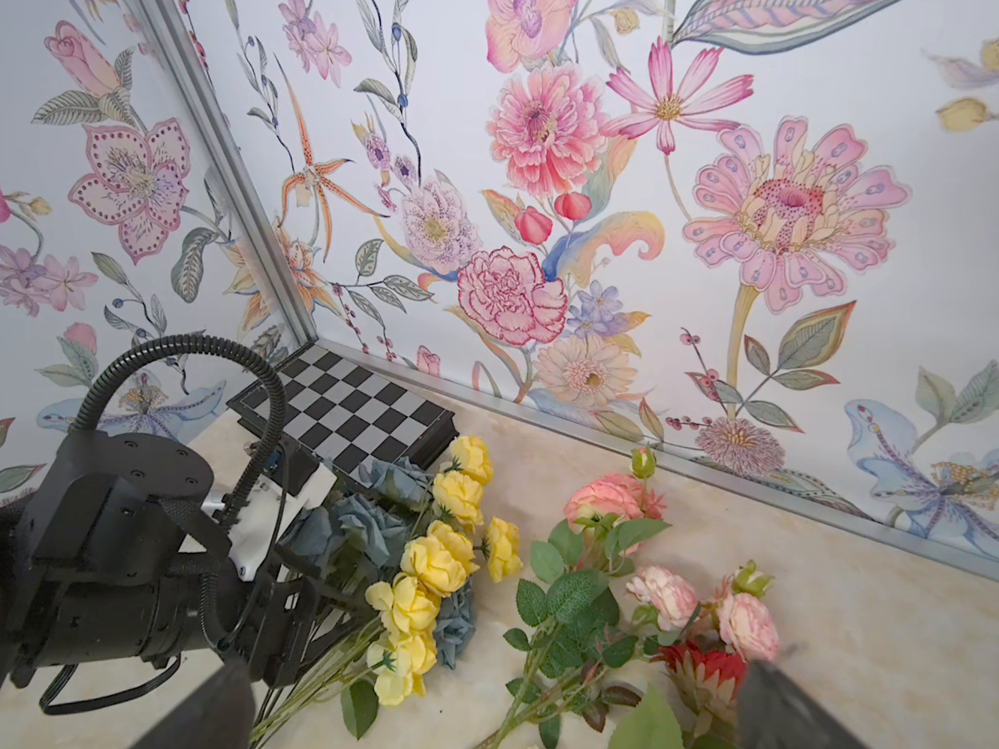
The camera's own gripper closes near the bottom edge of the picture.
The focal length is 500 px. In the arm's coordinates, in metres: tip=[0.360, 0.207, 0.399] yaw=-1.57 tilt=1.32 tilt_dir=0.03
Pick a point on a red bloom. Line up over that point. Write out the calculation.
Red bloom: pixel (704, 670)
Going straight down, the gripper lands: below the picture
Offset right in the picture: about 0.121 m
Offset up in the picture: about 0.134 m
Picture right, in the arm's axes = (cos(yaw), sin(yaw)) = (cos(-1.57), sin(-1.57)) = (0.001, -1.000)
Picture up, in the arm's axes = (-sin(yaw), cos(yaw)) = (1.000, 0.001)
Move = offset right * picture right + offset up * picture up = 0.121 * (0.001, -1.000) + 0.134 * (1.000, 0.001) = (0.134, -0.121) m
Goal = tip + move = (0.360, 0.207) + (0.134, -0.121) = (0.494, 0.086) m
Length of the move = sqrt(0.134^2 + (-0.121)^2) = 0.181 m
Lined up already (within 0.02 m)? 0.181 >= 0.02, so no
